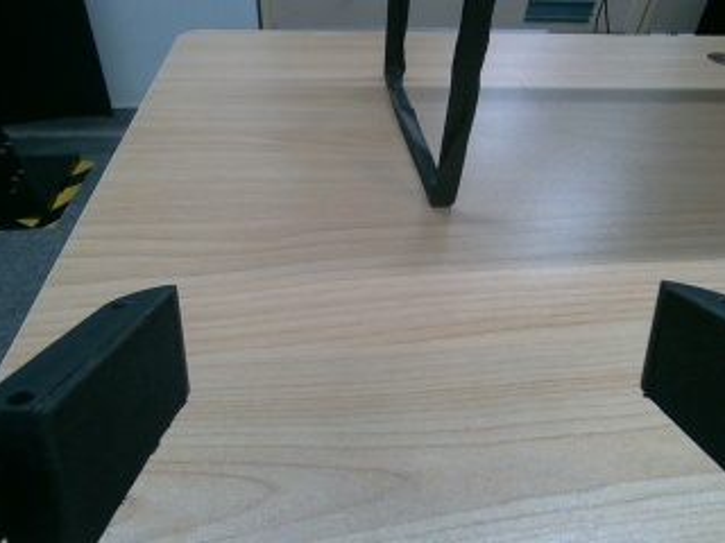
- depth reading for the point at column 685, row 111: 16in
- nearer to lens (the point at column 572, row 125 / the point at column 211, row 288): The point at column 211, row 288
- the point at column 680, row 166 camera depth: 13in
